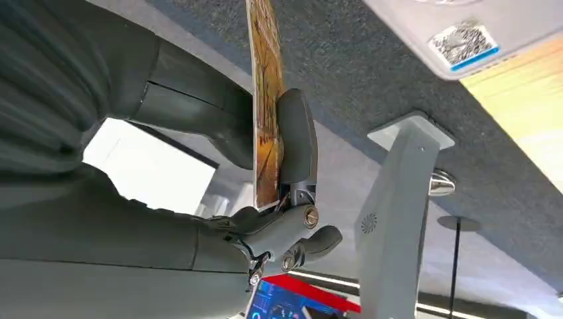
the point at column 439, row 130 camera depth = 131 centimetres.
sensor-to-point at column 425, row 150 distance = 134 centimetres.
estimated depth of the point at column 158, row 172 = 243 centimetres.
the point at column 395, row 186 z-depth = 122 centimetres.
distance from camera to the point at column 428, row 115 = 129 centimetres.
